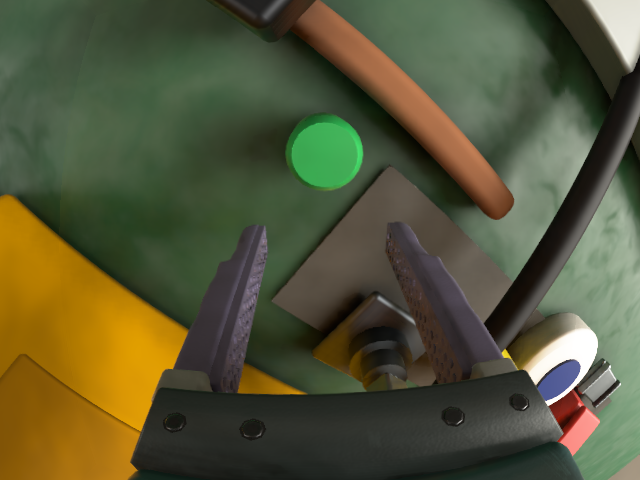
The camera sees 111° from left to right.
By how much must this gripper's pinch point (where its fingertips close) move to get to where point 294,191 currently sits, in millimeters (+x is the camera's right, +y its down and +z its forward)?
(-19, -28, 28)

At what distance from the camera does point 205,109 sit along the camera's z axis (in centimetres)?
17.5

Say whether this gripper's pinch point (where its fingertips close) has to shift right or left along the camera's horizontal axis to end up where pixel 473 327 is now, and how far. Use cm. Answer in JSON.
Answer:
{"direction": "right", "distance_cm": 4.2}

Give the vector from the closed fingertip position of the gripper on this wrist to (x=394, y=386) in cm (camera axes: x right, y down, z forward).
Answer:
(4.1, 8.8, 1.2)

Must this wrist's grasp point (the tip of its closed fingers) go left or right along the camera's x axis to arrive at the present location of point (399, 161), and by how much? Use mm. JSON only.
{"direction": "right", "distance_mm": 44}

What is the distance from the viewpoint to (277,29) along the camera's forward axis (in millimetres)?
122

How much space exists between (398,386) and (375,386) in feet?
0.047

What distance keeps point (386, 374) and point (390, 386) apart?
0.033ft

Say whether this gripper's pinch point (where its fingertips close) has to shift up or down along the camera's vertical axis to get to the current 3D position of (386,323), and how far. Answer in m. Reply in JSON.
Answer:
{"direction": "down", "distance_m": 0.057}

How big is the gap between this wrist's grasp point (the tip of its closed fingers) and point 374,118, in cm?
7.5

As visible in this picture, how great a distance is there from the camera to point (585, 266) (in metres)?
0.225

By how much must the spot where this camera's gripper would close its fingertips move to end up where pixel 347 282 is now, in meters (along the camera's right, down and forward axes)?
(0.015, 0.029, 0.050)

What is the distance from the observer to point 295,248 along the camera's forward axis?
0.212 meters

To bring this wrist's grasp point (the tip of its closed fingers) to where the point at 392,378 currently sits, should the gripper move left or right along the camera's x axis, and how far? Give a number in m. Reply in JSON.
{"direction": "right", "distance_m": 0.041}

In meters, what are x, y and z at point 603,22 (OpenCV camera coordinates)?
(0.168, -0.129, 0.114)

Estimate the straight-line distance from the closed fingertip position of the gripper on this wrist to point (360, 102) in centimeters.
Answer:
8.0

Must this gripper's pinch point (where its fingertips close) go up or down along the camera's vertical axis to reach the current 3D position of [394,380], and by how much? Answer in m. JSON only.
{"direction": "down", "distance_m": 0.086}

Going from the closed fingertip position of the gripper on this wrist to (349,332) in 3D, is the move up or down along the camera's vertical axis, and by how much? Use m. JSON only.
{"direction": "down", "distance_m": 0.064}

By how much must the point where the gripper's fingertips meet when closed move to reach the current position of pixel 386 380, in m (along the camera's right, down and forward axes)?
(0.036, 0.085, 0.015)
